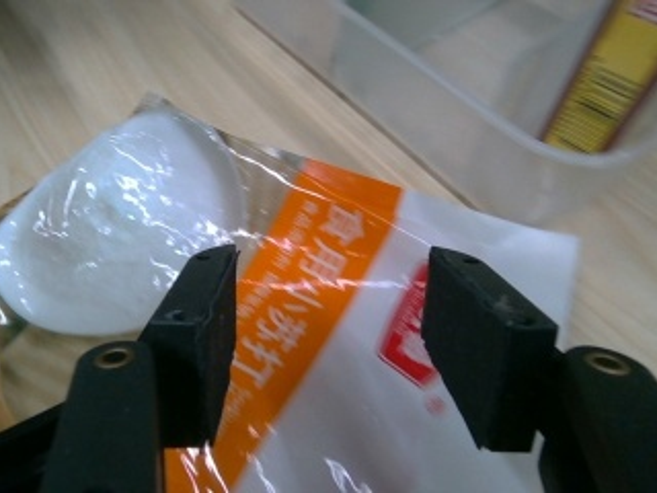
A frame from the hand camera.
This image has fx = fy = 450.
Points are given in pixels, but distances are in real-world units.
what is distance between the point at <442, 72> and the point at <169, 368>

It comes to 19.8 centimeters.

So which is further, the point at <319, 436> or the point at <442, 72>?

My answer is the point at <442, 72>.

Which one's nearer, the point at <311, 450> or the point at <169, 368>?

The point at <169, 368> is nearer.

